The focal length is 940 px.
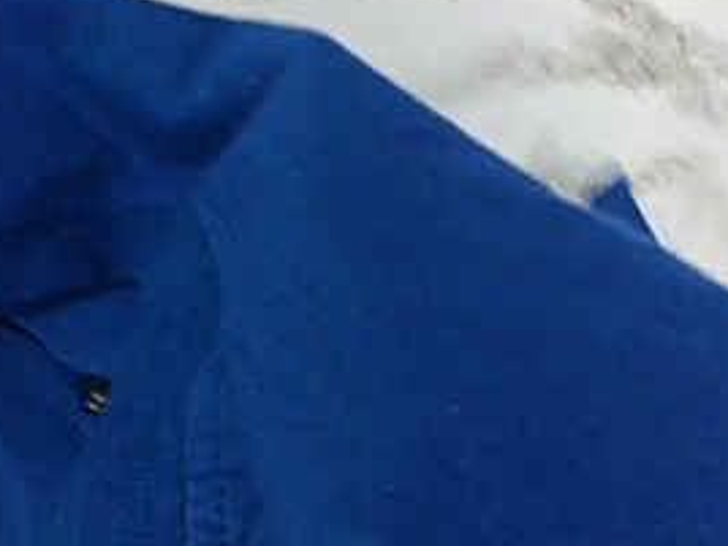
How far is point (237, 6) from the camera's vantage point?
0.422m

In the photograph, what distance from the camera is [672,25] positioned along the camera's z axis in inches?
14.98

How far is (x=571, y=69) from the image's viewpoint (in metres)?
0.383

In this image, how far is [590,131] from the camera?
1.225ft

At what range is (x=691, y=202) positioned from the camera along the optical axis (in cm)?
35.7

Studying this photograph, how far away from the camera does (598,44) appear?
1.261 feet
